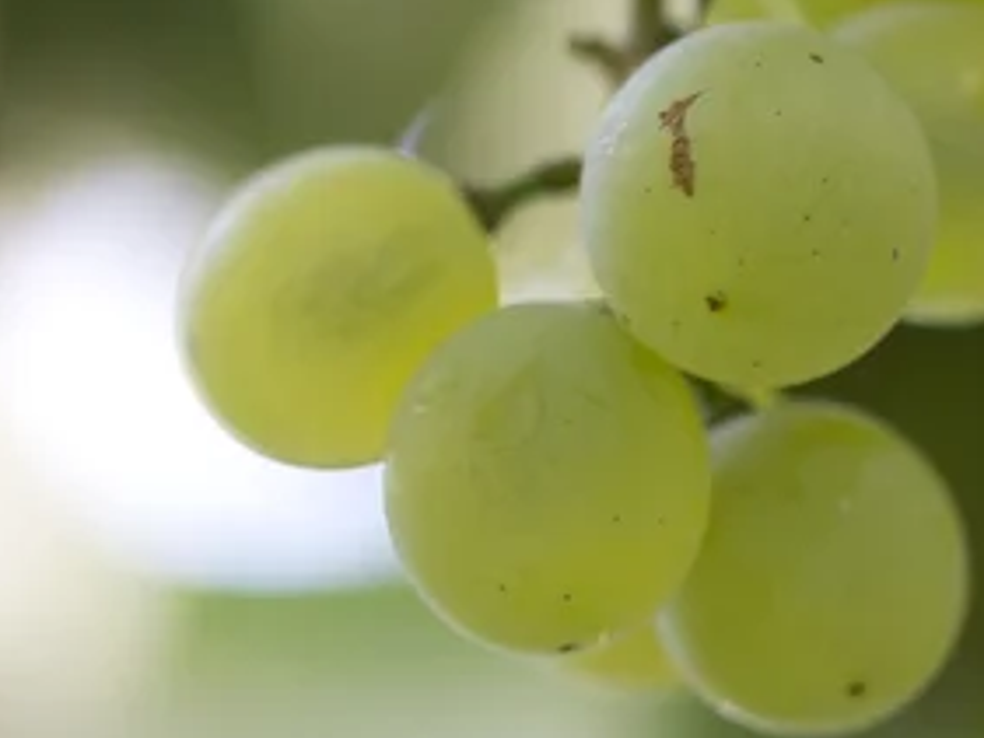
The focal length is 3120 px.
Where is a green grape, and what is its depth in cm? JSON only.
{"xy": [758, 204], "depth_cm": 13.9}
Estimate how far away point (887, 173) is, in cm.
14.0
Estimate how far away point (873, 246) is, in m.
0.140
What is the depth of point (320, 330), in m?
0.157
